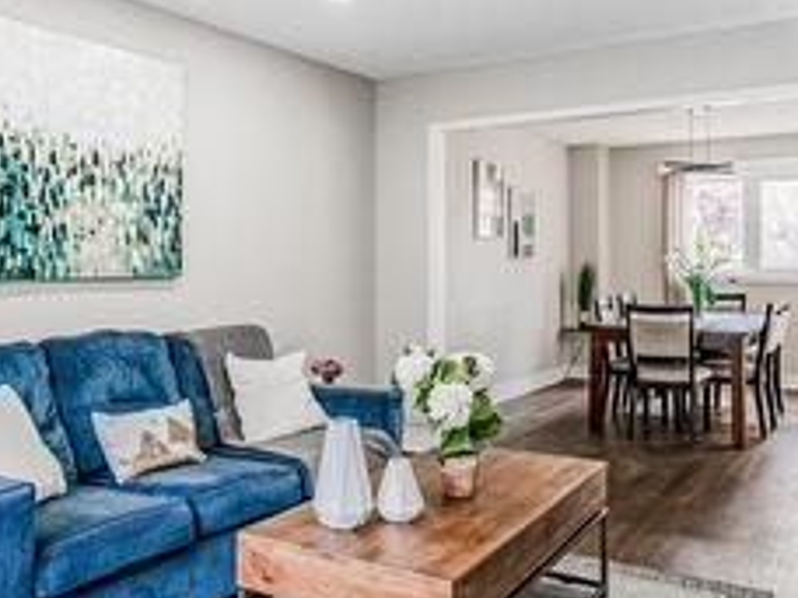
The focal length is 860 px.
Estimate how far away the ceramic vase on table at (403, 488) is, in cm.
252.5
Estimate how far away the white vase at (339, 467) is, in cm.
246.3
